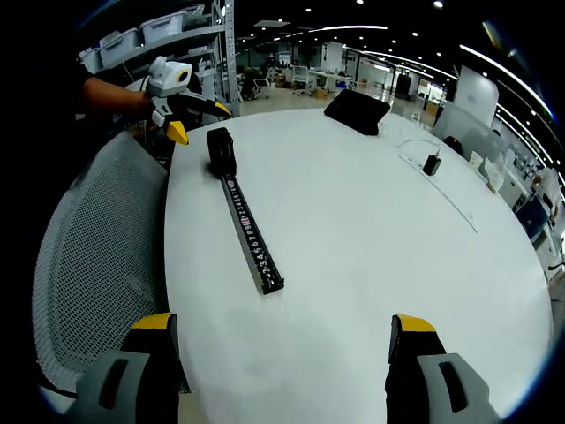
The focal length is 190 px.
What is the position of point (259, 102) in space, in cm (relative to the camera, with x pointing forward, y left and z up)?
(287.8, 45.9, 219.8)

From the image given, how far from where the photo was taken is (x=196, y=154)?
1.312 ft

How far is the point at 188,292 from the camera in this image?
0.19 m

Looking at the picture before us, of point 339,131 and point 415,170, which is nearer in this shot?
point 415,170

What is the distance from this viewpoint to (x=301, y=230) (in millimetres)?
255

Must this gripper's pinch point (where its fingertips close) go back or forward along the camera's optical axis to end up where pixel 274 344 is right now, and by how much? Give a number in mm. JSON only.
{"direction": "forward", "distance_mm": 36}

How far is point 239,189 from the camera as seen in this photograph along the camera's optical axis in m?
0.30

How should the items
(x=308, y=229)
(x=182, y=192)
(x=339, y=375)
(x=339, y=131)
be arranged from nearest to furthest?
(x=339, y=375)
(x=308, y=229)
(x=182, y=192)
(x=339, y=131)

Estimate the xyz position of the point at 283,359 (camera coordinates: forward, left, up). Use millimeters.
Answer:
(151, 0, -136)

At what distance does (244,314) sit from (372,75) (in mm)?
5859

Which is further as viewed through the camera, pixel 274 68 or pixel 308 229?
pixel 274 68

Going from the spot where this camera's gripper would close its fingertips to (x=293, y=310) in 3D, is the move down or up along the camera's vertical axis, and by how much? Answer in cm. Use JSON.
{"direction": "down", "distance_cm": 3.2}

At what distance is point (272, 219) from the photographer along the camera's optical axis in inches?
10.55

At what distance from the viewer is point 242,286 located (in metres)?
0.20

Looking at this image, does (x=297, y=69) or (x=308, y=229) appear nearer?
(x=308, y=229)

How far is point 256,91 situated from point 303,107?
129.8 cm

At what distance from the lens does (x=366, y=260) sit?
8.86 inches

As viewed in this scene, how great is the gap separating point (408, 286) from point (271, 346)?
0.19 meters

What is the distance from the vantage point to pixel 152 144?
2.854 feet

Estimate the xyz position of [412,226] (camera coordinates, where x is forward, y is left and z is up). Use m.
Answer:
(0.262, -0.216, -0.005)

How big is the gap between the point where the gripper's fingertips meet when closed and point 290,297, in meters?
0.07

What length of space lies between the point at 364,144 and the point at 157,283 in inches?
21.36

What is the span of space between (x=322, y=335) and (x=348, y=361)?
0.04 metres

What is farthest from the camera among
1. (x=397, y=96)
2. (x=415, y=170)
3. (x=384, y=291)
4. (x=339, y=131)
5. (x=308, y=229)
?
(x=397, y=96)

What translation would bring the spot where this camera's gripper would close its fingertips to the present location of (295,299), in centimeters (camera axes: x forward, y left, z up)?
(6.9, -0.8, -2.2)

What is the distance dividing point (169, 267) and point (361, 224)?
0.28 m

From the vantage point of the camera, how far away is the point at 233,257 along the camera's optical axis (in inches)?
8.93
